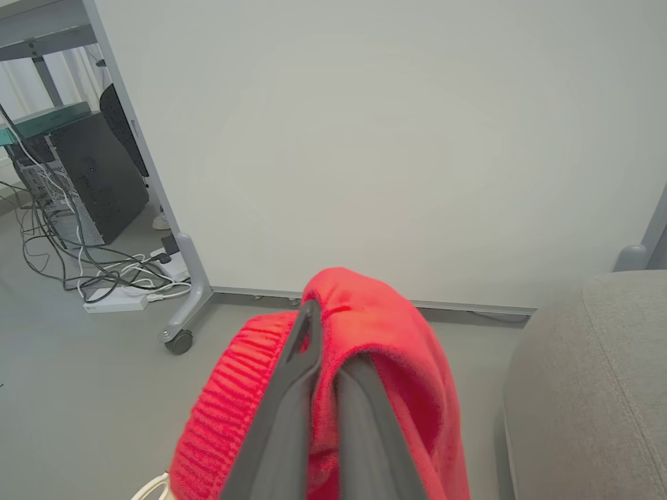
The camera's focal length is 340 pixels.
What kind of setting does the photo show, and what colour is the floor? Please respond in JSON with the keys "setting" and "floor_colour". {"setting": "indoor room", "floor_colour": "grey"}
Which one is less deep in the scene, the spot at pixel [260, 167] or the spot at pixel [313, 53]? The spot at pixel [313, 53].
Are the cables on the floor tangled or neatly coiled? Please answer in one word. Tangled
Which object has the greater depth, the dark computer case at [98, 173] or the spot at pixel [223, 236]? The dark computer case at [98, 173].
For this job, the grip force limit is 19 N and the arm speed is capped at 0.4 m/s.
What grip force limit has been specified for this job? The specified grip force limit is 19 N.
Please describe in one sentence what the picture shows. A gripper holds a red fabric item with a ribbed edge in front of a large pale board on wheels, with a dark computer case and tangled cables to the left and a grey upholstered seat to the right.
I'm trying to tell which is farther from the camera, the spot at pixel [69, 128] or the power strip at [119, 292]. The spot at pixel [69, 128].
How much distance separates the camera from the spot at pixel [194, 21]? Around 58.9 cm.
